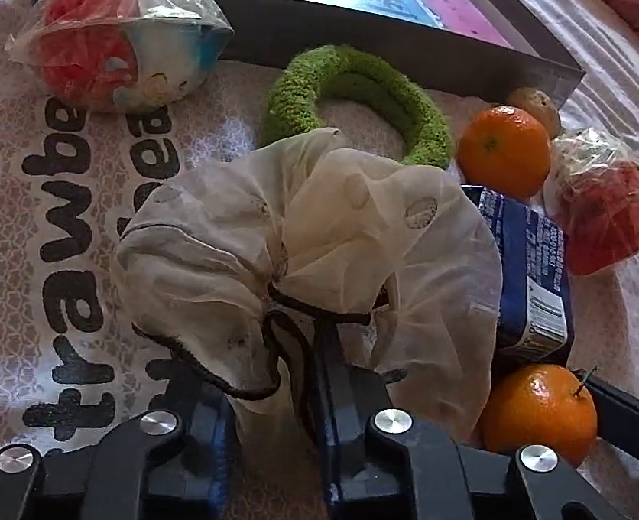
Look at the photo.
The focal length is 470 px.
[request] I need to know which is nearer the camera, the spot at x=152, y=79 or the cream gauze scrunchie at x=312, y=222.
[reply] The cream gauze scrunchie at x=312, y=222
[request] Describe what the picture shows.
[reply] Black gripper jaws are at a sheer cream scrunchie with dark edging, surrounded by a fuzzy green ring, orange fruits, a dark blue package with a barcode and plastic-wrapped items on a patterned cloth with printed lettering.
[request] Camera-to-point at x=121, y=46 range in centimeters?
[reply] 11.6 centimeters
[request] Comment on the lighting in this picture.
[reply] The lighting is soft and rather dim, with the brighter areas toward the right side.
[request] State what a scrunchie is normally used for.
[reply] It is normally used to tie back or hold hair.
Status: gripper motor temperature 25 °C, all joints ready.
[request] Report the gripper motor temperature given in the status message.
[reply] The gripper motor temperature is 25 °C.
